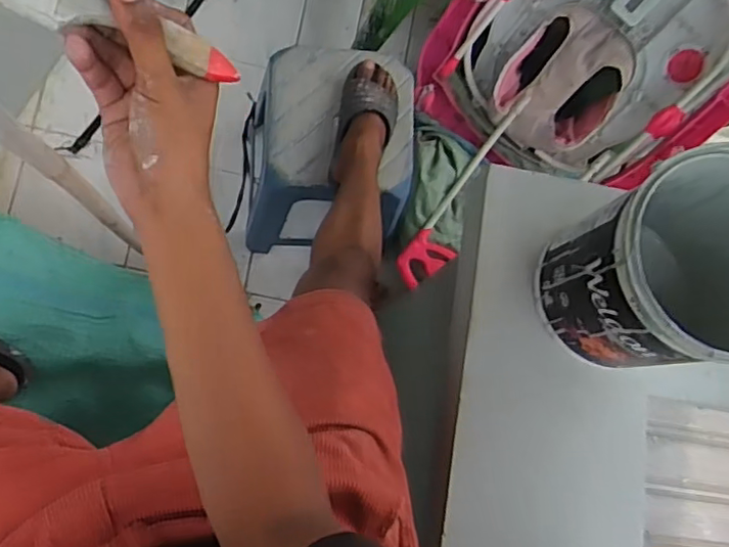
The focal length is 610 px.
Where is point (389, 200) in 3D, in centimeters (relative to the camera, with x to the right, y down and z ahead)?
(4.6, -14.1, 123.1)

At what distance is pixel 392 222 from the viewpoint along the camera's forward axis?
1340 mm

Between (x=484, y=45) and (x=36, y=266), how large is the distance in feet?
3.460

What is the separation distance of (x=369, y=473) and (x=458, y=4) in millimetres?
1146

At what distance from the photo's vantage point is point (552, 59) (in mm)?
1389

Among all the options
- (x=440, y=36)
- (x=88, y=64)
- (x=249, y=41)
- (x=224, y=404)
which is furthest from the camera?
(x=249, y=41)

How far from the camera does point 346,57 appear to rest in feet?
3.956

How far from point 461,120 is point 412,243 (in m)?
0.294

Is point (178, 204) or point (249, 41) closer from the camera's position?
point (178, 204)

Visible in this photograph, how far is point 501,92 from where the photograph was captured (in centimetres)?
136.0

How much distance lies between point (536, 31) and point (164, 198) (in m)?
1.217

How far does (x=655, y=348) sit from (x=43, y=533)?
1.727ft

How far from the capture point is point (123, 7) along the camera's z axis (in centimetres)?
33.9

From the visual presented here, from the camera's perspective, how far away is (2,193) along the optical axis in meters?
1.463

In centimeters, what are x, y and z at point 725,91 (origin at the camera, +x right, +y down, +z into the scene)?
(69.7, -35.0, 127.0)

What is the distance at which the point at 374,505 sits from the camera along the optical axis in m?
0.491

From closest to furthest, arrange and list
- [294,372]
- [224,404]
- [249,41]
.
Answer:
[224,404], [294,372], [249,41]

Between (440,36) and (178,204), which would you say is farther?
(440,36)

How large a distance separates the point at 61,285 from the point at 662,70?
126.8cm

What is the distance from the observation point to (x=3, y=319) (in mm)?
1057

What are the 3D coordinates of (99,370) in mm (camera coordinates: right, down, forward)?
(-479, 176, 1070)

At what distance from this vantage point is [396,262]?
1412mm

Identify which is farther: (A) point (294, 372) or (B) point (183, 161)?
(A) point (294, 372)
